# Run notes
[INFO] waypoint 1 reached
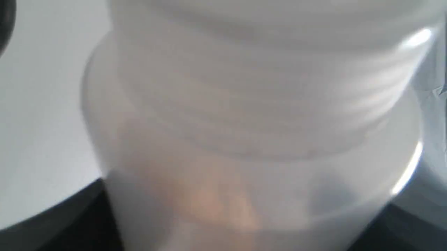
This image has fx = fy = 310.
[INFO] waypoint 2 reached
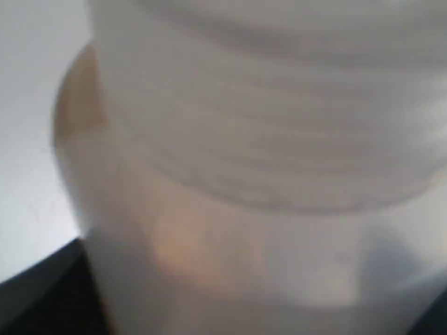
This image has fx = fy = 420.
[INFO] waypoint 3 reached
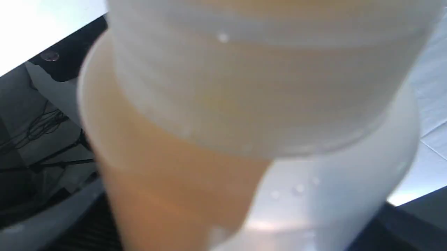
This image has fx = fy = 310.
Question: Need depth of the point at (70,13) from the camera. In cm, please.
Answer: 35.1

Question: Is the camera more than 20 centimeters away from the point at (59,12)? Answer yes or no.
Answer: yes

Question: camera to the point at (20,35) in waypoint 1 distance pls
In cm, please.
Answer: 24.7

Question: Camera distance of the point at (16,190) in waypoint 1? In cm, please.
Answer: 24.0

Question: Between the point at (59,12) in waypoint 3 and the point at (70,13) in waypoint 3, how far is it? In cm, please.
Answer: 1.6

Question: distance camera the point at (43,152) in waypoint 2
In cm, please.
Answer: 33.0

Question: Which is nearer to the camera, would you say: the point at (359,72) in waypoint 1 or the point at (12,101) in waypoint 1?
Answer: point at (12,101) in waypoint 1

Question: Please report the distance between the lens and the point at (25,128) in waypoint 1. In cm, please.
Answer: 24.8

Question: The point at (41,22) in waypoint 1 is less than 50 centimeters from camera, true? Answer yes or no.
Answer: yes

